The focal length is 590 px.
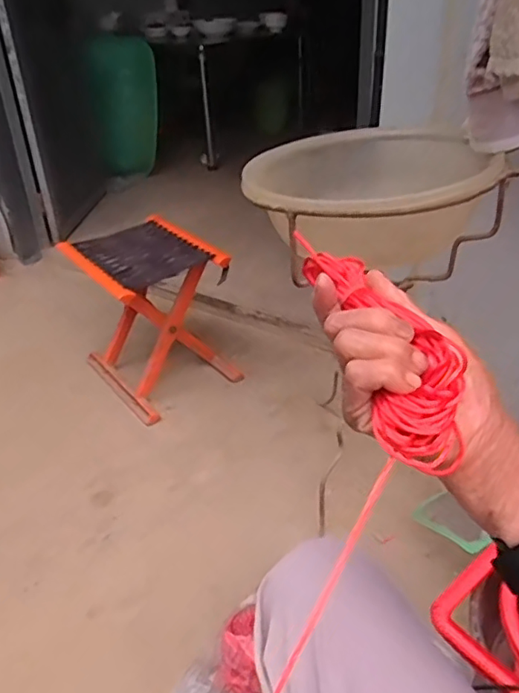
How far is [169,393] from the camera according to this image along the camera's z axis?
1.367 metres

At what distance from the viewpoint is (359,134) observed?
0.931 metres

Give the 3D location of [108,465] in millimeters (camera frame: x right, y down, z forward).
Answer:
(-305, 242, 1218)

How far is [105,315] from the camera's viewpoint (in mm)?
1584

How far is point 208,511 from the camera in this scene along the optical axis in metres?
1.045

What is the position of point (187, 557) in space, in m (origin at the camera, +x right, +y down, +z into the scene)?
(-0.117, 0.346, 0.982)

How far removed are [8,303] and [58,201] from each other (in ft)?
1.577

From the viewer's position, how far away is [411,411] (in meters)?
0.313

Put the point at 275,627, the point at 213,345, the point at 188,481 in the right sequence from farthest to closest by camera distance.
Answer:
the point at 213,345
the point at 188,481
the point at 275,627

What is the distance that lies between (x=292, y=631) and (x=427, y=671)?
0.112 metres

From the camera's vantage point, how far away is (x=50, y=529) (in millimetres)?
1113

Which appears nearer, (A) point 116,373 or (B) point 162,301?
(A) point 116,373

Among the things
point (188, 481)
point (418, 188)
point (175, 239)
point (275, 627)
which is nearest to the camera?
point (275, 627)

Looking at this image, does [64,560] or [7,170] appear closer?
[64,560]

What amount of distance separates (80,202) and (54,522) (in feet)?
4.821

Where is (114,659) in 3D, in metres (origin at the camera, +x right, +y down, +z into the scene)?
(-0.203, 0.441, 0.851)

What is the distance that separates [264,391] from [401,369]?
3.331 feet

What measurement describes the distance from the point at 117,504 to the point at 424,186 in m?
0.787

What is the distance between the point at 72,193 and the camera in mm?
2212

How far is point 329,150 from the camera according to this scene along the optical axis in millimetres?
941

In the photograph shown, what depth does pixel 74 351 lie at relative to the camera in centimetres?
149.8

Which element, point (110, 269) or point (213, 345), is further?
point (213, 345)

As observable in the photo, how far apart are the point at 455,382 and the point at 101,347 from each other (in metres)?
1.279
